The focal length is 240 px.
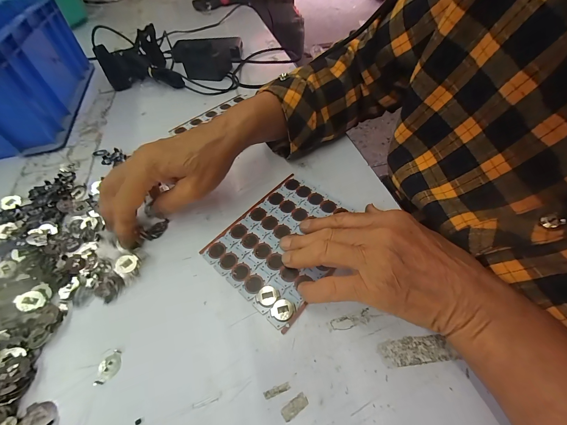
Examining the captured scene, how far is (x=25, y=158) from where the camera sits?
0.35m

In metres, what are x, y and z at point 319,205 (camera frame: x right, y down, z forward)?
(0.042, -0.009, 0.279)

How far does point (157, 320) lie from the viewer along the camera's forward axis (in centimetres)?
21.1

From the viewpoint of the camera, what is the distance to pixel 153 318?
0.695 ft

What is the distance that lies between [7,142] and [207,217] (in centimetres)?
32.1

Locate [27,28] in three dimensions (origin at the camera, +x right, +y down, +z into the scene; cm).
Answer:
(-38.3, -27.6, 35.8)

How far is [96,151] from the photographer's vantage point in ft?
1.16

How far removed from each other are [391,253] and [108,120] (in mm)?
488

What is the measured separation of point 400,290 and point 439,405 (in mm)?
87

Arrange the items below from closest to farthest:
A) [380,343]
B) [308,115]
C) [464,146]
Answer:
[380,343] < [464,146] < [308,115]

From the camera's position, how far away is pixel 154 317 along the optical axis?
0.697ft

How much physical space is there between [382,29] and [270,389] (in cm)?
36.0

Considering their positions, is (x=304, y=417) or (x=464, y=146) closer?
(x=304, y=417)

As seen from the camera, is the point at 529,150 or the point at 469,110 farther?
the point at 469,110

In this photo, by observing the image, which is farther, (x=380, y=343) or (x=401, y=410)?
(x=380, y=343)

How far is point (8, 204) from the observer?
11.54 inches

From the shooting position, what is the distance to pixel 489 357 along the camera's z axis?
0.15 meters

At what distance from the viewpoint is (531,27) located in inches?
6.19

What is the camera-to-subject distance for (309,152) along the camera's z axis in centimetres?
33.6

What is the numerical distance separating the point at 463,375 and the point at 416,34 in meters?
0.30

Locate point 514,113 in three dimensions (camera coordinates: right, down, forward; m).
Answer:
(0.173, -0.074, 0.178)

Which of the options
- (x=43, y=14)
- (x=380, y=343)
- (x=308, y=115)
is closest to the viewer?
(x=380, y=343)

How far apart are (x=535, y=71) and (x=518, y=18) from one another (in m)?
0.04
